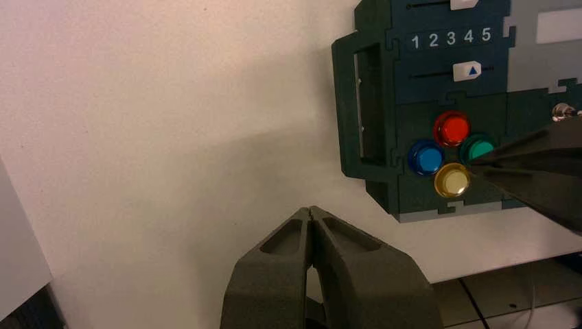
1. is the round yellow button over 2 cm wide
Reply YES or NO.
YES
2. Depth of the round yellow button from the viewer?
26.5 cm
